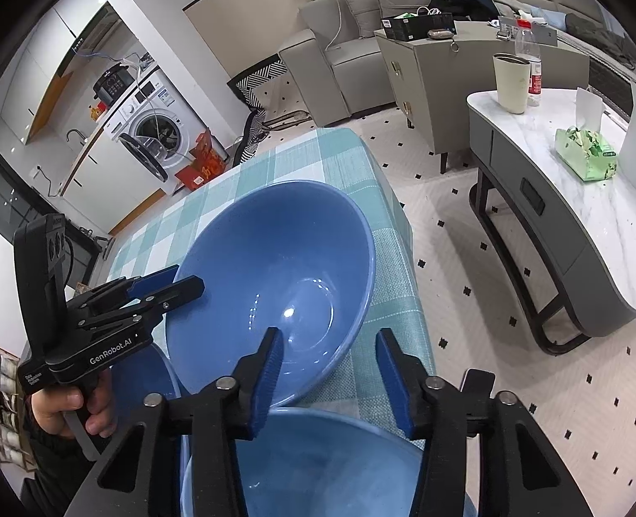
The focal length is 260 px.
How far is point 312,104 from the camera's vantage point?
44.31 inches

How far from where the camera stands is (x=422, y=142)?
36.65 inches

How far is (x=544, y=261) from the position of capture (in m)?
0.349

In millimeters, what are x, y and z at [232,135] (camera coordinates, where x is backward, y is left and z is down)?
(-1463, 565, -805)

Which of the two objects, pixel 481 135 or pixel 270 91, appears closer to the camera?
pixel 481 135

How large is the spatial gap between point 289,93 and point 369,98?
0.908m

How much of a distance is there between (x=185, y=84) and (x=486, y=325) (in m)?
1.790

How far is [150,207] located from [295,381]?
2376 millimetres

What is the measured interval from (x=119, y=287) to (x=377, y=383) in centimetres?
23.6

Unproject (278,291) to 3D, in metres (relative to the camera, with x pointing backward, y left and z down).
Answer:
(-0.224, 0.035, 0.029)

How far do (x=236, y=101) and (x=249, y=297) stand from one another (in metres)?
1.879

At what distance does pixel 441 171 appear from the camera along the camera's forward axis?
2.655 ft

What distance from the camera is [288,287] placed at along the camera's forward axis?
222mm

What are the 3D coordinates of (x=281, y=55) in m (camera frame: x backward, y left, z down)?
(-0.869, 0.176, -0.920)

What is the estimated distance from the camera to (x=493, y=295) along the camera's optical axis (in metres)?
0.543

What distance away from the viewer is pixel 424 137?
752 millimetres

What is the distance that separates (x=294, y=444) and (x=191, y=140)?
5.701 feet

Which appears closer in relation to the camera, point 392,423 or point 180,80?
point 392,423

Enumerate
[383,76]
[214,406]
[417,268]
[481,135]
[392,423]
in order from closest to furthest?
[214,406] → [392,423] → [481,135] → [417,268] → [383,76]

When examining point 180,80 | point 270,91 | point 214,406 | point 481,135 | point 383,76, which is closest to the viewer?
point 214,406

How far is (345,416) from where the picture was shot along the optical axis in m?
0.092

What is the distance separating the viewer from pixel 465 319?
0.548m

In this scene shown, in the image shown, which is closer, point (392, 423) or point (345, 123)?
point (392, 423)
